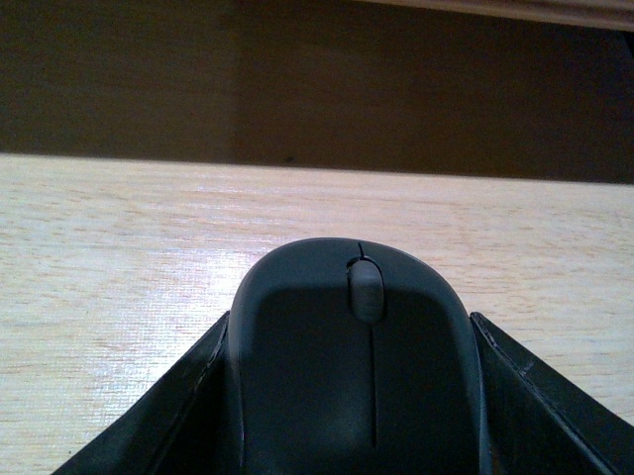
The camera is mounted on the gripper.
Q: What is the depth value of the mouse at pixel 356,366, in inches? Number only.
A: 3.1
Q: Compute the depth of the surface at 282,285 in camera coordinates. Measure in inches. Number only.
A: 3.5
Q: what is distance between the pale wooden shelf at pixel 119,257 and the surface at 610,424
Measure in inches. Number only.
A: 4.5
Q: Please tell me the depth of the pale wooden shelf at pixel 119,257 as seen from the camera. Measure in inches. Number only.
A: 4.2
